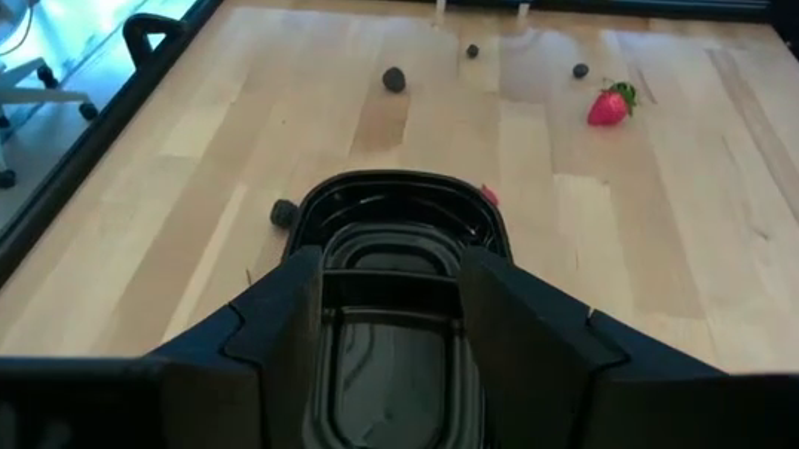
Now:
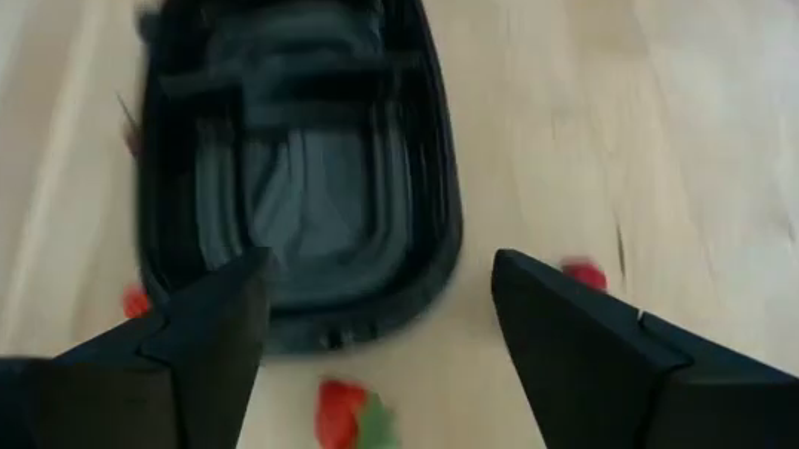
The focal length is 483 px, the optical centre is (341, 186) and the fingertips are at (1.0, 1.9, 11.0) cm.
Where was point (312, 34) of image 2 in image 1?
[414, 248]
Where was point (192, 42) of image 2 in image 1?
[319, 234]
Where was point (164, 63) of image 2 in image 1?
[297, 252]
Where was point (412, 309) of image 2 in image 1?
out of view
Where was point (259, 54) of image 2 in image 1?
[370, 255]
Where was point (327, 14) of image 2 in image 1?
[428, 234]
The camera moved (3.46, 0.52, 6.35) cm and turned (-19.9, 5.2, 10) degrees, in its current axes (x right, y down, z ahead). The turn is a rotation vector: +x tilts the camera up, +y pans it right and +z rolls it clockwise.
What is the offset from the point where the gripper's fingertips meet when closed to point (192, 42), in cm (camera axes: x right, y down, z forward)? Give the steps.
In image 1: (319, 234)
Lens distortion: small
Without the rotation = (319, 234) rotated by (19.9, -5.2, -10) degrees = (267, 71)
Shift in x = 267 - 192 = 75 px
Pixels from centre = 267 - 341 = -74 px
Depth = (focal length * move right - pixels from centre * move ahead) / shift = (483 * 3.46 - (-74) * 6.35) / 75 = (1671.18 - (-469.9)) / 75 = 2141.08 / 75 = 28.5 cm
Right of the camera = (x - centre x) * depth / focal length = (192 - 341) * 28.5 / 483 = -8.8 cm
Down from the camera = (y - centre y) * depth / focal length = (42 - 186) * 28.5 / 483 = -8.5 cm
Offset = (right, down, depth) - fingertips = (-8.8, -8.5, 28.5) - (1.0, 1.9, 11.0) = (-9.8, -10.4, 17.5) cm
Between the fingers? no
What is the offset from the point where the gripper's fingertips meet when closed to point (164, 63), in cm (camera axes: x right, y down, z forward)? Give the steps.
In image 1: (297, 252)
Lens distortion: small
Without the rotation = (297, 252) rotated by (19.9, -5.2, -10) degrees = (249, 94)
Shift in x = 249 - 164 = 85 px
Pixels from centre = 249 - 341 = -92 px
Depth = (focal length * move right - pixels from centre * move ahead) / shift = (483 * 3.46 - (-92) * 6.35) / 85 = (1671.18 - (-584.2)) / 85 = 2255.38 / 85 = 26.5 cm
Right of the camera = (x - centre x) * depth / focal length = (164 - 341) * 26.5 / 483 = -9.7 cm
Down from the camera = (y - centre y) * depth / focal length = (63 - 186) * 26.5 / 483 = -6.7 cm
Offset = (right, down, depth) - fingertips = (-9.7, -6.7, 26.5) - (1.0, 1.9, 11.0) = (-10.7, -8.6, 15.5) cm
Between the fingers? no
